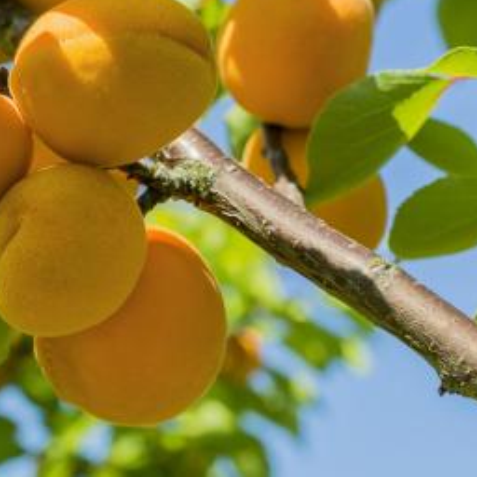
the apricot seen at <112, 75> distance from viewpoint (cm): 44.0
